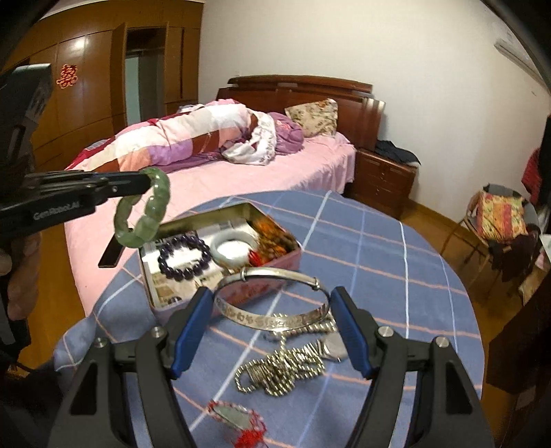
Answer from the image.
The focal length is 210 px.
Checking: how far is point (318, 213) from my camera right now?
about 411 mm
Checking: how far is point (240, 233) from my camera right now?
about 339 mm
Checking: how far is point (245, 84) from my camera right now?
about 2070 mm
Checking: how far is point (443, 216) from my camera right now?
about 1577 mm
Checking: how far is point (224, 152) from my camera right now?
about 1068 mm
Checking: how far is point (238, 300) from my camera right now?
about 241 mm
